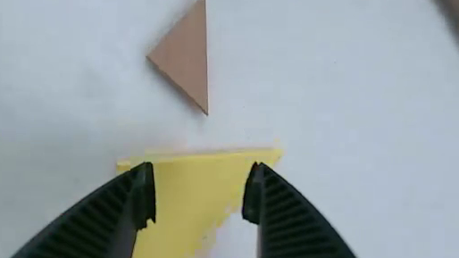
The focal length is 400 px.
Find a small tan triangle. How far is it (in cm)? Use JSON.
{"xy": [187, 59], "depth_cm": 16.2}
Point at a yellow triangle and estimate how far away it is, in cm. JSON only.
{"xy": [187, 207], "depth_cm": 16.7}
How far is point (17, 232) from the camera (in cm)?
17.5
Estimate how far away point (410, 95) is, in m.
0.169
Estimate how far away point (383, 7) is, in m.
0.166
